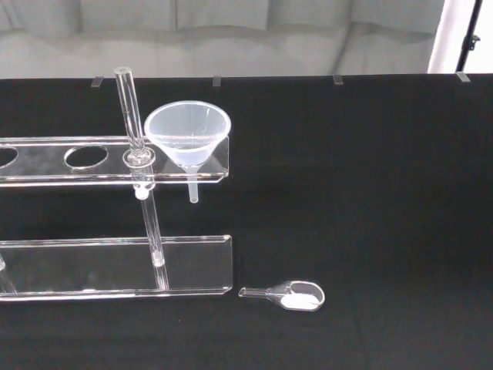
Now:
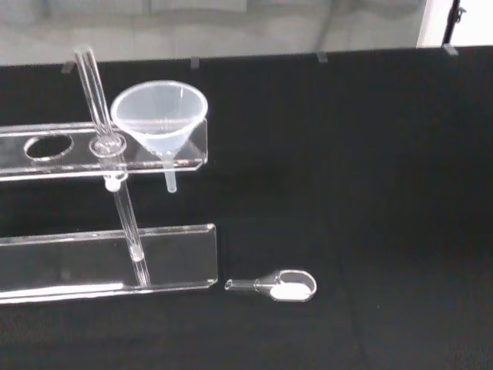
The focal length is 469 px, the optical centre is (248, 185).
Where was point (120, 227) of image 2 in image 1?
[144, 233]
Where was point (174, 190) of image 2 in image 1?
[196, 200]
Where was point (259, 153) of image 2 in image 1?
[275, 169]
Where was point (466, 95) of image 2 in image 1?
[477, 121]
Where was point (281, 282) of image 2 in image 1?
[291, 292]
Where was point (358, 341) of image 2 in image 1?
[363, 350]
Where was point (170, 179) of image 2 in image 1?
[193, 191]
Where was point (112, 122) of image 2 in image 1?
[144, 136]
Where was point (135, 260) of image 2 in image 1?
[156, 265]
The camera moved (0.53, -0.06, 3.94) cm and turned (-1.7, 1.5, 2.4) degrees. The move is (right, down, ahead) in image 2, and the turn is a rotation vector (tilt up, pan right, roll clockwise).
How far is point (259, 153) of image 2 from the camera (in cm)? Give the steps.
Match in image 1: (275, 169)
Lens distortion: small
Corrected for the turn = (275, 169) rotated by (1.7, -1.5, -2.4) degrees = (262, 154)
Shift in x = 262 - 259 = 3 px, too small to triangulate
Estimated depth ≈ 75.5 cm
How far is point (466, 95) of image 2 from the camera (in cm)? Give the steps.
Match in image 1: (477, 121)
Lens distortion: small
Corrected for the turn = (477, 121) rotated by (1.7, -1.5, -2.4) degrees = (460, 98)
Shift in x = 460 - 466 = -6 px, too small to triangulate
Estimated depth ≈ 88.3 cm
